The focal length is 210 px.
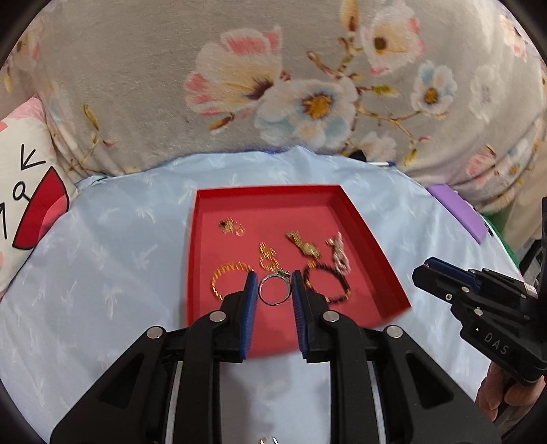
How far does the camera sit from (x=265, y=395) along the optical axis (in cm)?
15.8

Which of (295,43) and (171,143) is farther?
(171,143)

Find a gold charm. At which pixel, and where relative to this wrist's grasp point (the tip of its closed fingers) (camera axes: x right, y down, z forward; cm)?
[304, 246], offset (4.5, 0.0, 17.1)

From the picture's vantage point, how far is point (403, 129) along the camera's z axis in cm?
43.1

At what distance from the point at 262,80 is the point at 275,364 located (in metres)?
0.430

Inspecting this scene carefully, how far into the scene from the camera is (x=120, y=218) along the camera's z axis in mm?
293

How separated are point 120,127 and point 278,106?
33.0 centimetres

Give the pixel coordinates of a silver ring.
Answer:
(274, 288)

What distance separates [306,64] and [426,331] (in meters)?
0.477

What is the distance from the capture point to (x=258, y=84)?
32.6 cm

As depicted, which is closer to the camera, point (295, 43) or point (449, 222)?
point (295, 43)

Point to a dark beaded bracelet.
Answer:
(328,283)

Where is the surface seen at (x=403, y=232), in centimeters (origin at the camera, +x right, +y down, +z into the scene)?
(25.7, 2.2, 35.8)

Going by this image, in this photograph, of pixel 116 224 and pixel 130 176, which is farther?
pixel 130 176

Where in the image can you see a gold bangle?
(227, 278)

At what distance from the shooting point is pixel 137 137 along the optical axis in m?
0.346

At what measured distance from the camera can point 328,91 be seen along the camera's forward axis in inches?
13.74

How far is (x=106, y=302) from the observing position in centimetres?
19.9

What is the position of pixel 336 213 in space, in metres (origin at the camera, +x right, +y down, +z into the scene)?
(0.112, -0.015, 0.366)

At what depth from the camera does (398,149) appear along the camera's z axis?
0.485 m

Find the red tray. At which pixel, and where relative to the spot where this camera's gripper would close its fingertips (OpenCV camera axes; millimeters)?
[376, 259], offset (141, 18, 132)

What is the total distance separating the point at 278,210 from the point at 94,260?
321 millimetres
